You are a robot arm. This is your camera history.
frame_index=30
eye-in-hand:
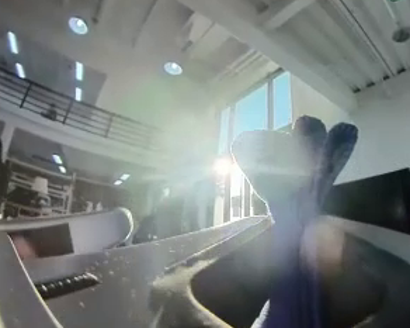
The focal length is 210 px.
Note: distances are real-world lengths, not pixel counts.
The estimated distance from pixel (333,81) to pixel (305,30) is 0.9 m.
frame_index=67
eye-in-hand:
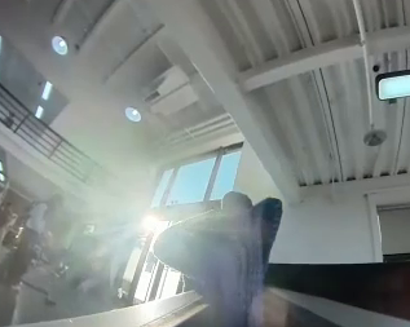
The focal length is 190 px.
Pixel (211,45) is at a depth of 1.4 m.
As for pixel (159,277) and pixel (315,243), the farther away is pixel (159,277).
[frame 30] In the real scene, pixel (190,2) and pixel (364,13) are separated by 1.6 m, point to point.
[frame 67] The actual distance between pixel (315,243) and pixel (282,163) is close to 1.2 m.
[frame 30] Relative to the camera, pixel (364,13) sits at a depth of 1.3 m.
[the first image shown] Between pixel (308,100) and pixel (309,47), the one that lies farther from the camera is pixel (308,100).
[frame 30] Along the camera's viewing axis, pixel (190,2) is 1.4 m out.
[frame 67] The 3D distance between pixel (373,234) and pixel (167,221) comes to 4.7 m.
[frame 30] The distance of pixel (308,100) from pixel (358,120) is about 1.1 m.
